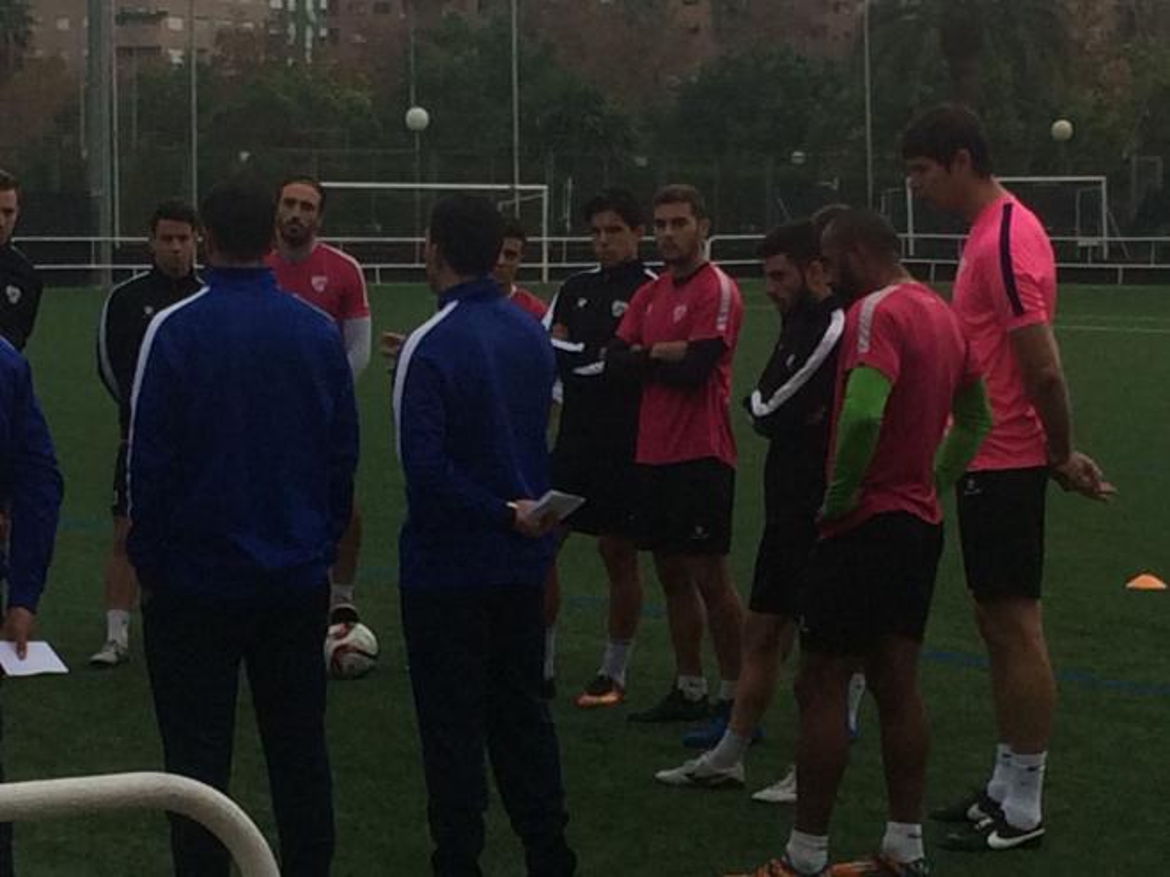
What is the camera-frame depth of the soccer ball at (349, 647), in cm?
1401.4
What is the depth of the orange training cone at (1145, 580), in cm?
1761.4
